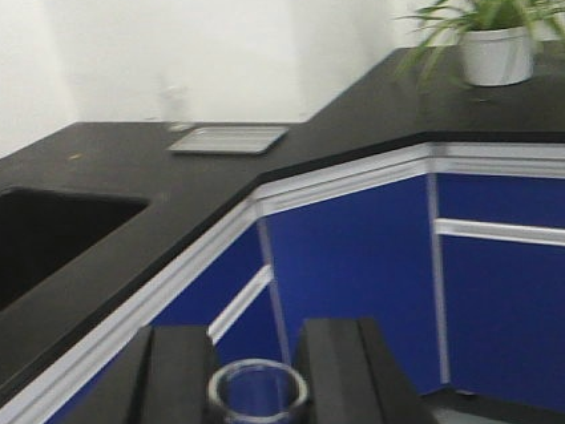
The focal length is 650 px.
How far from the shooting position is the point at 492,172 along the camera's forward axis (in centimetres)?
133.1

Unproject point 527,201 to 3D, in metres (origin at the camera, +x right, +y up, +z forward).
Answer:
(0.481, 0.021, 1.326)

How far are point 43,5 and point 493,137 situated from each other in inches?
45.37

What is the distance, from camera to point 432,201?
1414mm

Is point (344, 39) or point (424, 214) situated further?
point (344, 39)

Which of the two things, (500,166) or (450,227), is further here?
(450,227)

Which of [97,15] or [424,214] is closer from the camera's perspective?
[424,214]

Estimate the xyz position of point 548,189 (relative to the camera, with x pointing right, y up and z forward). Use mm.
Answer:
(510, 44, 1298)

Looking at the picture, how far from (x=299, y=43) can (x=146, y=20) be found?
387 mm

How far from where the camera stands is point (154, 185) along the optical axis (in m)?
1.262

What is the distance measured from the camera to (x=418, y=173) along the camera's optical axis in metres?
1.375

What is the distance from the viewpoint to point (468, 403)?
1.648 m

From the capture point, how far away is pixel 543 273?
138.2 centimetres

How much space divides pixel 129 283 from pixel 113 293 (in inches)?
1.19

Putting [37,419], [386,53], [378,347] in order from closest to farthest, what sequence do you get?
[378,347]
[37,419]
[386,53]

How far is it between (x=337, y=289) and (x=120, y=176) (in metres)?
0.523

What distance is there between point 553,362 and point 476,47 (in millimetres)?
711

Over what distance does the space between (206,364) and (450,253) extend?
140.0 cm

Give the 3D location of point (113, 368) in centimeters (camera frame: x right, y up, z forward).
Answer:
(-2.8, -2.6, 11.0)

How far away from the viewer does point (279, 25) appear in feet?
4.589

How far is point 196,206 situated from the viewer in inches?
44.76

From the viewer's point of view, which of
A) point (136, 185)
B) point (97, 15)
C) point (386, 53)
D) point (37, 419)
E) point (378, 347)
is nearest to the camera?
point (378, 347)

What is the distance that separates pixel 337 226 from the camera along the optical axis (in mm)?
1368
